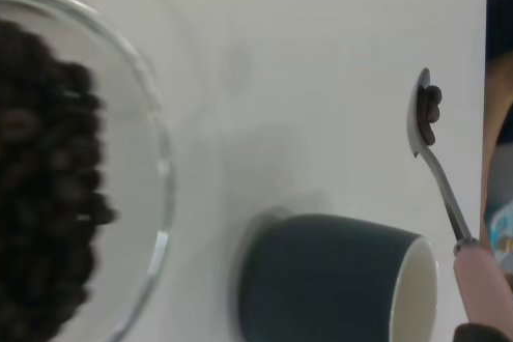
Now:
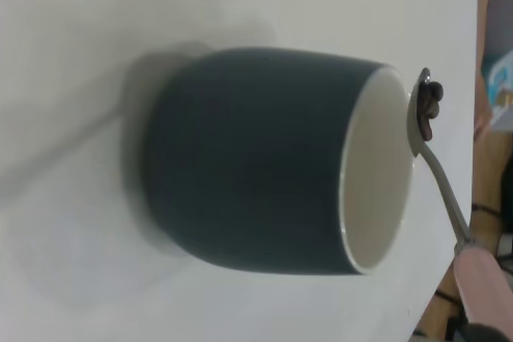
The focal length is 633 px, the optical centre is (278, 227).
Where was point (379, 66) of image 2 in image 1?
[417, 236]
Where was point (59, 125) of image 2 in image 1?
[195, 265]
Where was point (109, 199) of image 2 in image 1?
[216, 318]
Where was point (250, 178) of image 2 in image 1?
[324, 310]
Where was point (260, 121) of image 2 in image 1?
[334, 270]
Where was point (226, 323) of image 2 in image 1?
out of view
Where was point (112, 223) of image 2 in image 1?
[216, 336]
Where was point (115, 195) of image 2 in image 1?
[220, 315]
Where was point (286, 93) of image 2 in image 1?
[352, 252]
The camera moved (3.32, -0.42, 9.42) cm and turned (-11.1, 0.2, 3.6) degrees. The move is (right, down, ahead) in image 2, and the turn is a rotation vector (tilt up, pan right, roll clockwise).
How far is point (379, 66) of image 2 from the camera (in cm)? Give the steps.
In image 1: (417, 236)
Lens distortion: small
Corrected for the turn = (417, 236) rotated by (11.1, -0.2, -3.6) degrees = (413, 103)
Shift in y = 103 − 66 = 37 px
Pixels from centre = 103 − 227 = -124 px
Depth = (focal length × move down − pixels from centre × move ahead) / shift = (633 × (-0.42) − (-124) × 9.42) / 37 = (-265.86 − (-1168.08)) / 37 = 902.22 / 37 = 24.4 cm
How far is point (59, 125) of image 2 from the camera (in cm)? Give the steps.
In image 1: (195, 265)
Lens distortion: small
Corrected for the turn = (195, 265) rotated by (11.1, -0.2, -3.6) degrees = (191, 147)
Shift in x = 191 − 59 = 132 px
Pixels from centre = 191 − 278 = -87 px
Depth = (focal length × move right − pixels from centre × move ahead) / shift = (633 × 3.32 − (-87) × 9.42) / 132 = (2101.56 − (-819.54)) / 132 = 2921.1 / 132 = 22.1 cm
